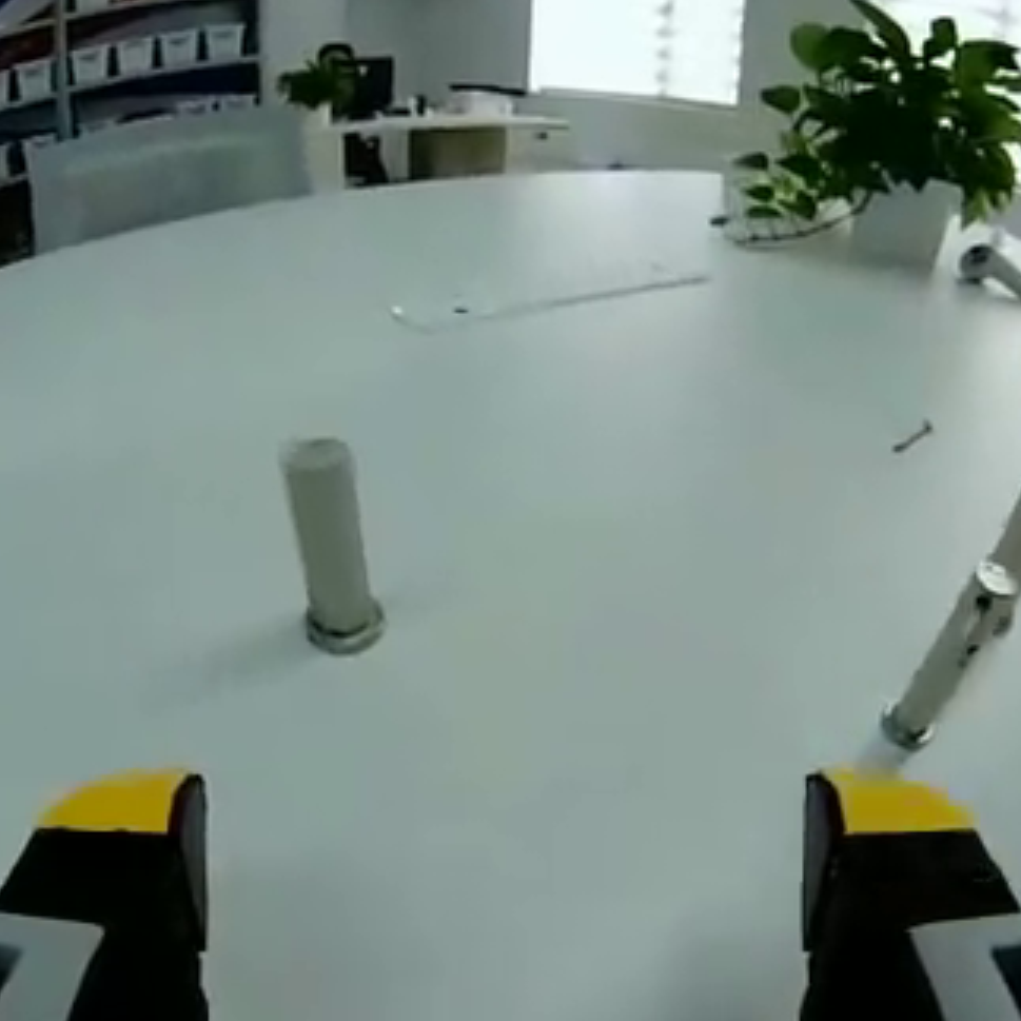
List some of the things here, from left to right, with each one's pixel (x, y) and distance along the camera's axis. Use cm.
white storage bin: [33, 77]; 302.6 cm
white storage bin: [90, 64]; 319.7 cm
white storage bin: [134, 55]; 333.8 cm
white storage bin: [222, 42]; 362.1 cm
green potted plant: [324, 86]; 263.9 cm
white cylinder: [342, 614]; 20.1 cm
white desk: [437, 143]; 330.4 cm
white cylinder: [990, 592]; 13.6 cm

